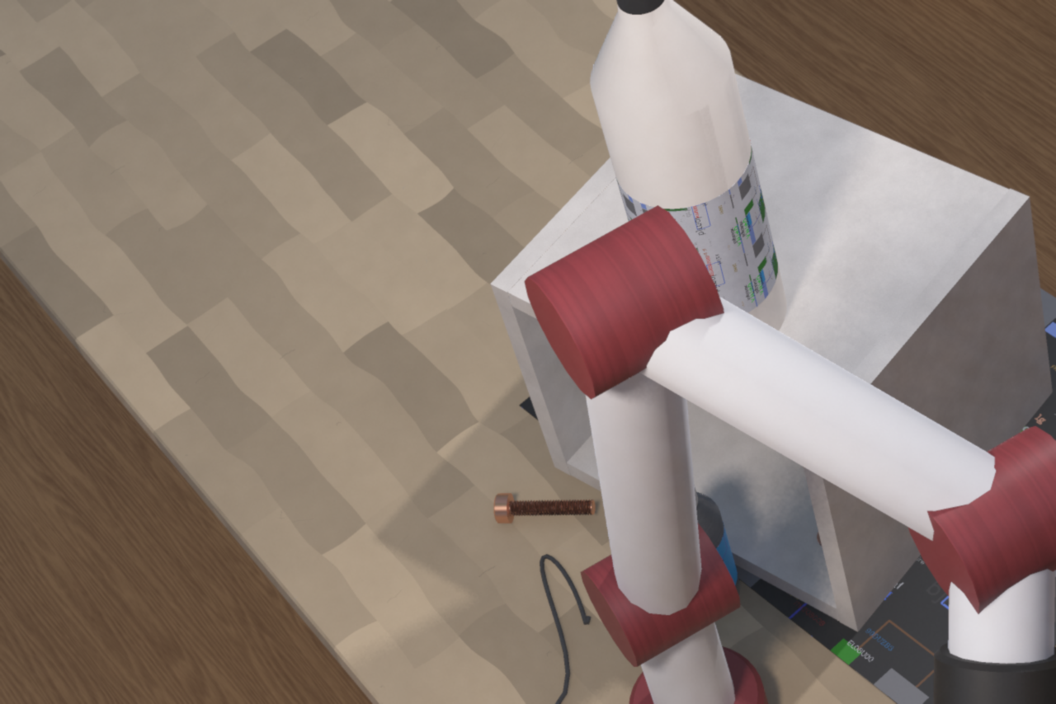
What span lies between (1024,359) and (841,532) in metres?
0.218

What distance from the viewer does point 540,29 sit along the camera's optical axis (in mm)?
2391

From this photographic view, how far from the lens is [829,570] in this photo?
74.24 inches

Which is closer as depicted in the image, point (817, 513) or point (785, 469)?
point (817, 513)

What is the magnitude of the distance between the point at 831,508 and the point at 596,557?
25.6cm

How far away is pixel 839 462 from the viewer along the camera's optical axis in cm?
141.5

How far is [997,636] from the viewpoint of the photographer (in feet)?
4.691

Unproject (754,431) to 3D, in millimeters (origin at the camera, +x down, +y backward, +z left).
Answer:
(41, -1419, -117)

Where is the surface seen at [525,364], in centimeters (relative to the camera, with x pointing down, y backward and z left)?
(0.9, -197.8, 0.1)

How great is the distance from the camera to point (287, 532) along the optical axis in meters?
2.098

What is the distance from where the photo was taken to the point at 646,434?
150.0 centimetres

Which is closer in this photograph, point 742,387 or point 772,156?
point 742,387

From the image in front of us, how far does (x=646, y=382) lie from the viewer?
1.444 m

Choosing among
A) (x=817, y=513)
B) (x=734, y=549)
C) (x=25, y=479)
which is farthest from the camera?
(x=25, y=479)

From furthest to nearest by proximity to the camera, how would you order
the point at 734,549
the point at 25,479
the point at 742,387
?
the point at 25,479 > the point at 734,549 > the point at 742,387

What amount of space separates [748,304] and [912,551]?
262 mm

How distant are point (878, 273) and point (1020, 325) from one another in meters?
0.144

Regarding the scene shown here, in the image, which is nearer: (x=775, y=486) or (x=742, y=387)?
(x=742, y=387)

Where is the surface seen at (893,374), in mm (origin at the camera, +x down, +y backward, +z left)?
(15, -1810, -241)

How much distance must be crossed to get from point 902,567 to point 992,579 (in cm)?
53.0

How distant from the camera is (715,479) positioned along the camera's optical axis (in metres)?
2.020

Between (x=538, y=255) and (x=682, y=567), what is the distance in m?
0.321

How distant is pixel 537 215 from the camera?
225.1 cm
